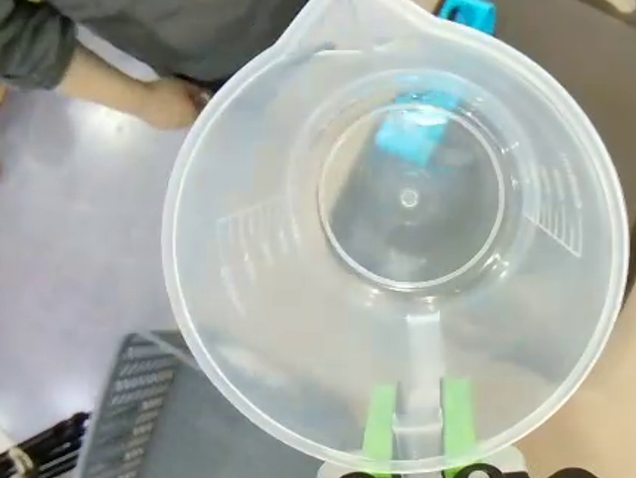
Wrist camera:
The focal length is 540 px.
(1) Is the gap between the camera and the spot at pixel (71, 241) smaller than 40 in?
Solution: Nope.
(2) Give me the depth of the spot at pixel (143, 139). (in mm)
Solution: 1705
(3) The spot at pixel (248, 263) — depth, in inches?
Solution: 5.2
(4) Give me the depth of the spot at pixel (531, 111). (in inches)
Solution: 4.1
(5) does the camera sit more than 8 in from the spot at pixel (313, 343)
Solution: Nope.
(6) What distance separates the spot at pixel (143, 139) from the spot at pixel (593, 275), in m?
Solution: 1.760
